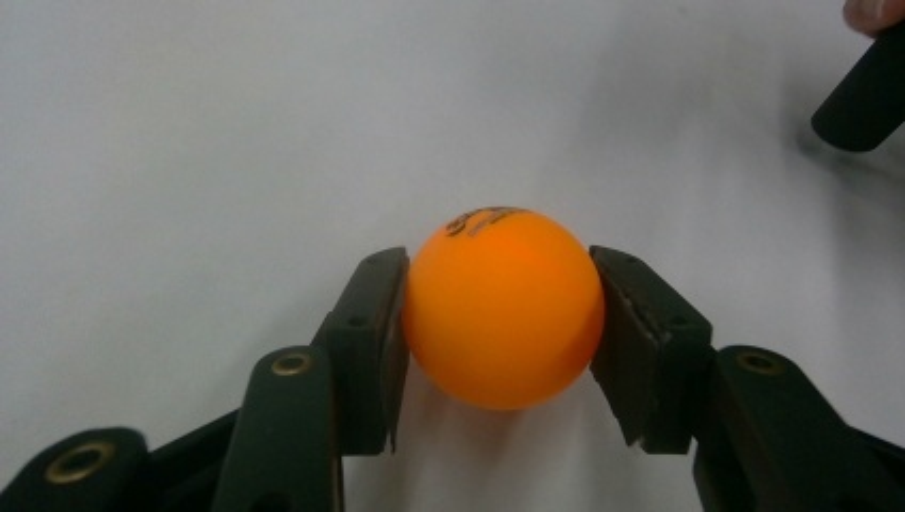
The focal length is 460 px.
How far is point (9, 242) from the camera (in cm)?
11.7
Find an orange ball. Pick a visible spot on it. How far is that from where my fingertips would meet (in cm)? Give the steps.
Where the fingertips would meet: at (492, 286), depth ≈ 11.4 cm
Orange ball: at (504, 291), depth ≈ 7.6 cm
Forward = object depth − fingertip depth = 7.6 − 11.4 = -3.8 cm
Right of the fingertips ≈ -0.1 cm
Down from the fingertips ≈ -0.2 cm
Distance = √(forward² + right² + down²) = √((-3.8)² + (-0.1)² + (-0.2)²) = 3.8 cm
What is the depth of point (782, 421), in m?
0.06
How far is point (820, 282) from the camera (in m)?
0.16
